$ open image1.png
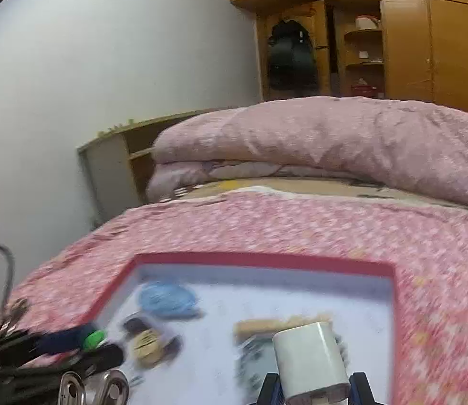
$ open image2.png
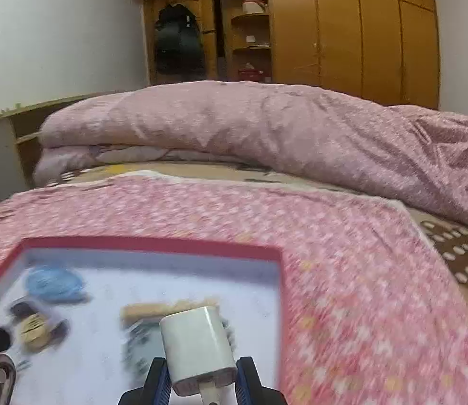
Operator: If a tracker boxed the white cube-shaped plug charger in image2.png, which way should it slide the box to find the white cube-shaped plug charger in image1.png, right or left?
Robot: right
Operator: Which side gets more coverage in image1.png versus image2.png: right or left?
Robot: left
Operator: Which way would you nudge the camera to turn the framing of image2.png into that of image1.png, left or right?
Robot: left
